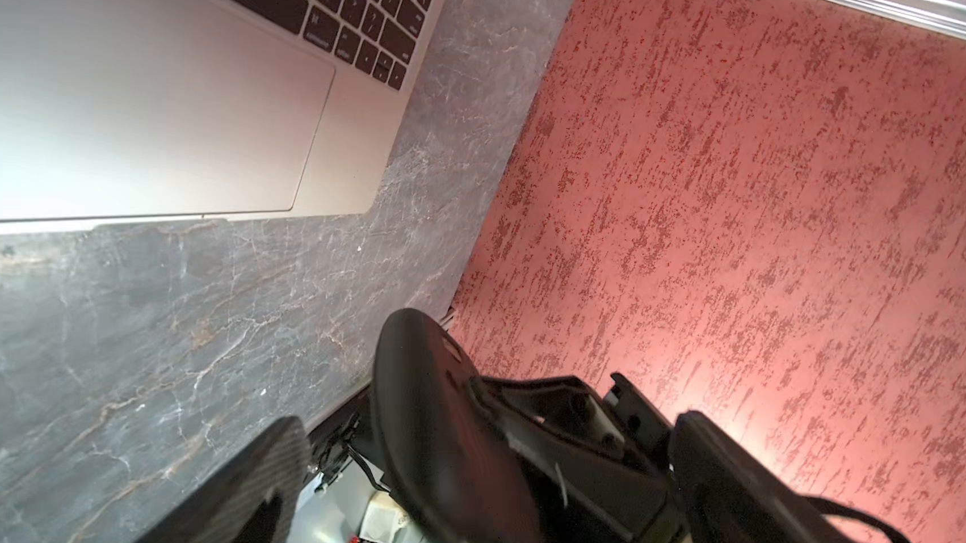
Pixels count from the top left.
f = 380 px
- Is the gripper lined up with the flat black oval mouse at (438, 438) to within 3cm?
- Yes
